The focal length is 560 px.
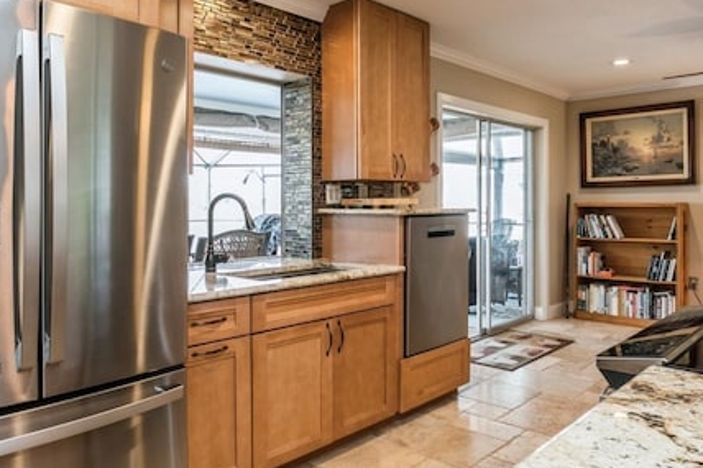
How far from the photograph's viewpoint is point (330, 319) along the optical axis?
110 inches

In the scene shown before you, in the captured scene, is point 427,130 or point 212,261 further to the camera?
point 427,130

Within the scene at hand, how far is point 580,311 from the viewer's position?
5982 mm

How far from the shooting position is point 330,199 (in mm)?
3483

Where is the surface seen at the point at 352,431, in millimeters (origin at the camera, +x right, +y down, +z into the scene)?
(9, 997, 2909)

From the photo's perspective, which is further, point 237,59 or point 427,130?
point 427,130

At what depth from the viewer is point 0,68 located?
4.84ft

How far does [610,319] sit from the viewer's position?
18.9 feet

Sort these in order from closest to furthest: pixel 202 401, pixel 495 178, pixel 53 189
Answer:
1. pixel 53 189
2. pixel 202 401
3. pixel 495 178

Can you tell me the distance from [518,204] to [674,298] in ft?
5.70

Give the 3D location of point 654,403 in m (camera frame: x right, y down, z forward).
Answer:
(0.52, 0.29, 0.96)

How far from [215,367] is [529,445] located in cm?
170

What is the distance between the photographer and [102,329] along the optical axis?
1699mm

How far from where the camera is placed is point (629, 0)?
321 cm

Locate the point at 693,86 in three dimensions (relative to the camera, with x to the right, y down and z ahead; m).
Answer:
(3.39, -1.46, 5.25)

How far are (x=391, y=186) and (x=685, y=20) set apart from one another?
2.29 meters

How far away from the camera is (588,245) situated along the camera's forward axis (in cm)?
605

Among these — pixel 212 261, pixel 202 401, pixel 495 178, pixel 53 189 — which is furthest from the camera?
pixel 495 178

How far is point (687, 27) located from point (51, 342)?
4194 millimetres

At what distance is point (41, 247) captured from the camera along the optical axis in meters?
1.55

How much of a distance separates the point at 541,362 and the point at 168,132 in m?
3.59

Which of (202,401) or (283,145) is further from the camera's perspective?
(283,145)

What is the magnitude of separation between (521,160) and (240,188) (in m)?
3.51
